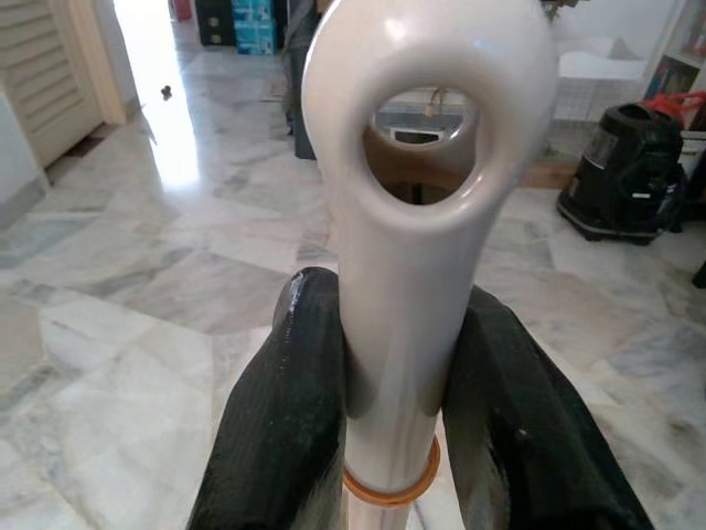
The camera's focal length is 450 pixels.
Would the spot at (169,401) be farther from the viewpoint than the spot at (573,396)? Yep.
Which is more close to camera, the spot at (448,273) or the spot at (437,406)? The spot at (448,273).
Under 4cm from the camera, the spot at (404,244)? Nope.
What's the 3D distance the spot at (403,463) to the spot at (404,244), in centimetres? Approximately 5.7cm.
